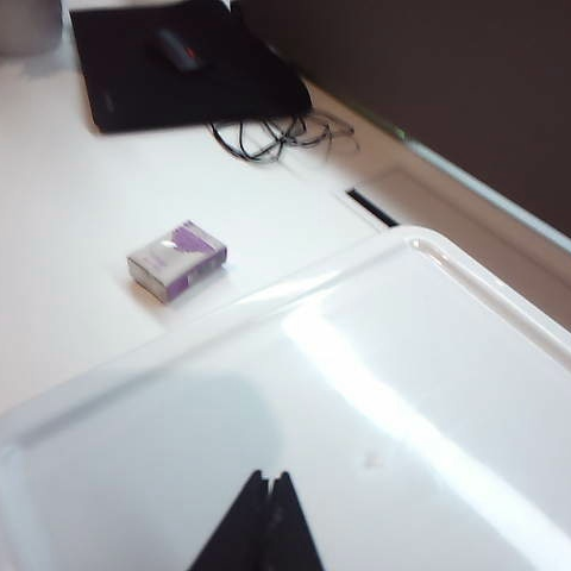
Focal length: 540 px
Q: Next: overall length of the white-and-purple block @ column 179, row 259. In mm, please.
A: 78 millimeters
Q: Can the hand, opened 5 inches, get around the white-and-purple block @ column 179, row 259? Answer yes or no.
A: yes
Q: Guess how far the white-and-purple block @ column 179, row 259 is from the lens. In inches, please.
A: 19 inches
